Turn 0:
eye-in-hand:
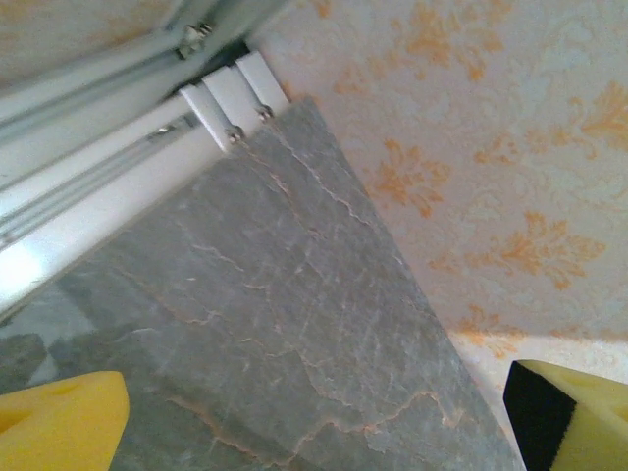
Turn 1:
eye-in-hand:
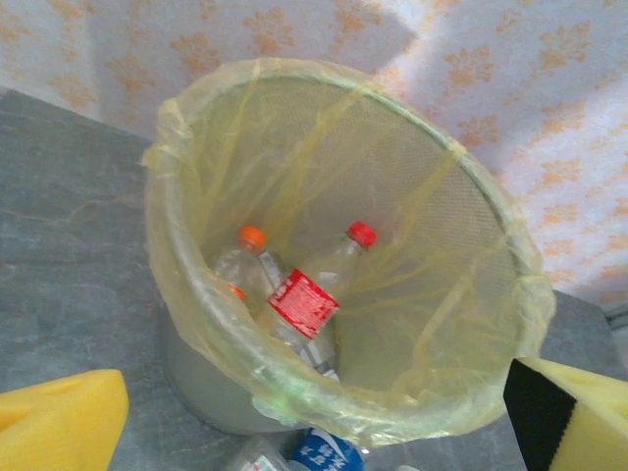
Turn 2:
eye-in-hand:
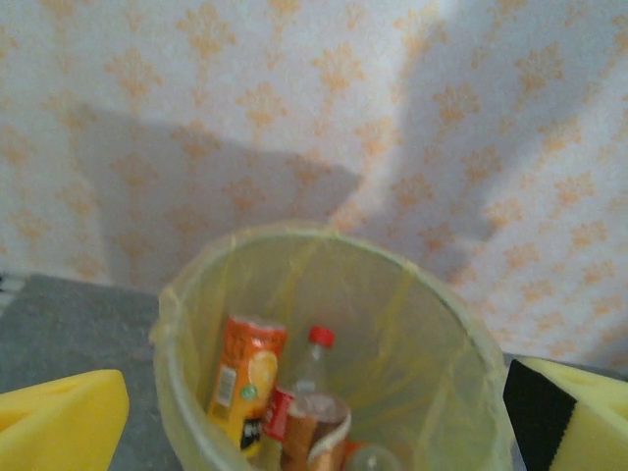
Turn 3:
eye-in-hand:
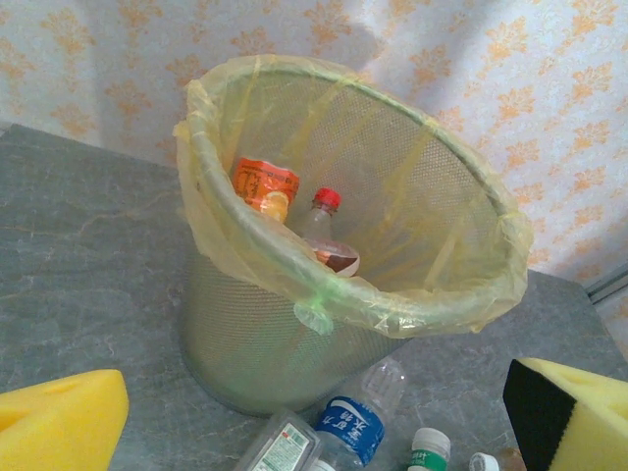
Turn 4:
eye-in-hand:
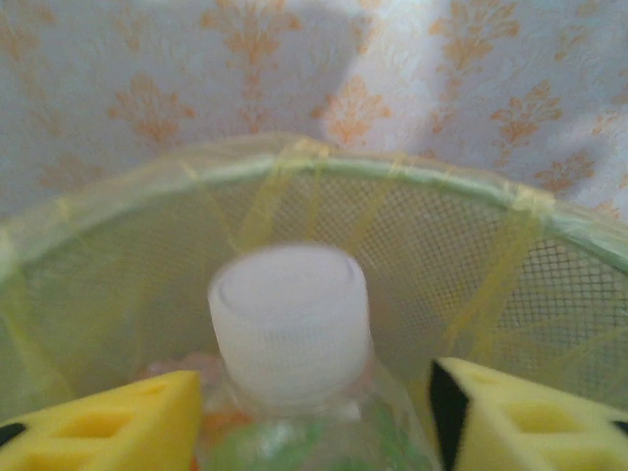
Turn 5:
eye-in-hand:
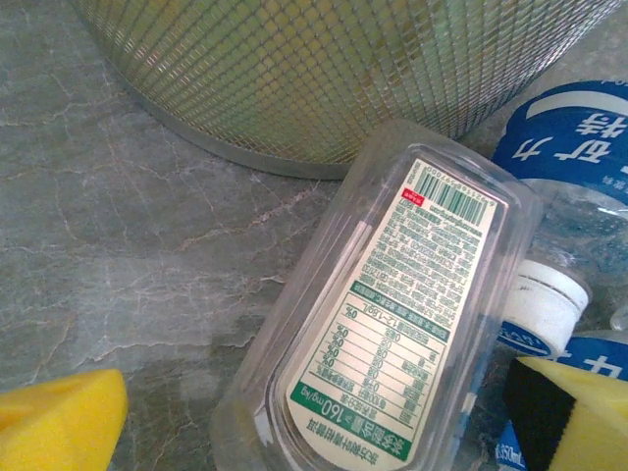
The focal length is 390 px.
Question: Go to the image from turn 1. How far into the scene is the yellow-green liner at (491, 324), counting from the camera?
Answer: About 26.5 centimetres

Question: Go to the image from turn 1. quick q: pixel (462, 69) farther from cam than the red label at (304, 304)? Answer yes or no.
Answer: Yes

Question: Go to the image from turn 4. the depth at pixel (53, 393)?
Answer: About 13.9 centimetres

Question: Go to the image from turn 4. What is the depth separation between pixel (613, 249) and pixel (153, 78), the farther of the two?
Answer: About 11.6 centimetres

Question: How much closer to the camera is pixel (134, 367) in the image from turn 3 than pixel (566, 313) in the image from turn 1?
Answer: 33.5 centimetres

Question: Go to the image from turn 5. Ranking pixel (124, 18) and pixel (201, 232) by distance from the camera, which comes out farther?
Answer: Pixel (201, 232)

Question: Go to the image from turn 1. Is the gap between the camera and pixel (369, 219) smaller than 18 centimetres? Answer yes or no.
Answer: No

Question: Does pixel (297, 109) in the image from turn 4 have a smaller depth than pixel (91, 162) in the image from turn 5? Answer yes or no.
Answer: No

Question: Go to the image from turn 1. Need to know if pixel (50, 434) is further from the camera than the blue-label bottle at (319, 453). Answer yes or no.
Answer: No

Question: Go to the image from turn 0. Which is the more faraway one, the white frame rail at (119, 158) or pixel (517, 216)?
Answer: Pixel (517, 216)

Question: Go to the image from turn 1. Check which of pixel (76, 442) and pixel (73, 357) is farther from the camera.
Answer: Pixel (73, 357)

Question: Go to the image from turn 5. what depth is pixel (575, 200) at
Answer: About 11.5 centimetres

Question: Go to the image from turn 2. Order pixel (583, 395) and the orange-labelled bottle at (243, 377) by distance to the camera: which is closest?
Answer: Pixel (583, 395)

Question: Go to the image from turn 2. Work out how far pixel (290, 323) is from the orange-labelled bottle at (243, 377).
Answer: About 10.8 centimetres

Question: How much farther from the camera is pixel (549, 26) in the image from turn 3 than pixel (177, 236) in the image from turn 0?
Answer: 28.0 centimetres

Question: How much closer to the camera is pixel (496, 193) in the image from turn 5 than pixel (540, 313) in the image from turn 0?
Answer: 15.8 centimetres

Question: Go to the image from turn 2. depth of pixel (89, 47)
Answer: About 40.0 centimetres

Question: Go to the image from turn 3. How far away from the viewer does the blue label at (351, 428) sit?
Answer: About 38.2 centimetres

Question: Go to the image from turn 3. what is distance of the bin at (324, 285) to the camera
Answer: About 20.1 centimetres

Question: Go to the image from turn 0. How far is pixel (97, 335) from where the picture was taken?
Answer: About 15.2 centimetres

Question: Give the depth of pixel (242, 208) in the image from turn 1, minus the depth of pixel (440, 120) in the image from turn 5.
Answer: 28.3 centimetres

